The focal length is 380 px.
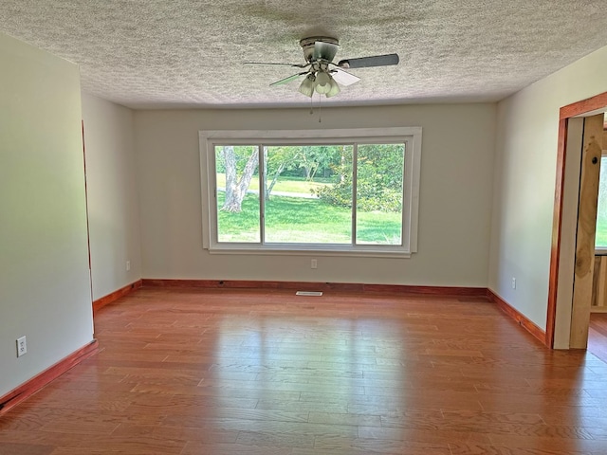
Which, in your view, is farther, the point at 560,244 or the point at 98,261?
the point at 98,261

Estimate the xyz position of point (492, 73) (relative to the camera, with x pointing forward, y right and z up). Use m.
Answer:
(3.26, 1.61, 1.31)

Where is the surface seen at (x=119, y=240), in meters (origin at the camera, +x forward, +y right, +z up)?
(4.67, -2.25, -0.16)

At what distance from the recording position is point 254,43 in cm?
255

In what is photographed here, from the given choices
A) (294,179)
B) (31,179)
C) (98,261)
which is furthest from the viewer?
(294,179)

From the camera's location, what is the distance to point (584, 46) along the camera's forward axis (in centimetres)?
260

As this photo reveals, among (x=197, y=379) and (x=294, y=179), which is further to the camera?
(x=294, y=179)

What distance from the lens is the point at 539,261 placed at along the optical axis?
3.52m

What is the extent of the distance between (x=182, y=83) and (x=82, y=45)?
3.56 feet

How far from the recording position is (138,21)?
7.16 feet

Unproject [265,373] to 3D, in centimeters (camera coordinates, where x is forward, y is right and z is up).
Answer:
(285, -29, -108)

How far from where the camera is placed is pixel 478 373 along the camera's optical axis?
2848mm

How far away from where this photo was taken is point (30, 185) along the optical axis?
2537 millimetres

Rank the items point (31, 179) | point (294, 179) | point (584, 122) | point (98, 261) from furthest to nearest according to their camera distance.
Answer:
1. point (294, 179)
2. point (98, 261)
3. point (584, 122)
4. point (31, 179)

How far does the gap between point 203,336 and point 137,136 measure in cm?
291

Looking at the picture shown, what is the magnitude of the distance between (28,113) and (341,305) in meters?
3.40

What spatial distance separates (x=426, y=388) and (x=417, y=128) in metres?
3.12

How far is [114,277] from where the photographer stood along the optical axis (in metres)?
4.59

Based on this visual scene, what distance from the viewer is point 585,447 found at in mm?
2043

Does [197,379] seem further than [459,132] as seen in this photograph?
No

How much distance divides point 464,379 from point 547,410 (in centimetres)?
52

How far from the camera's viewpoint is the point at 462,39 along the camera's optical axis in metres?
2.46

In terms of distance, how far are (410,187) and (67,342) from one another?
3890 millimetres
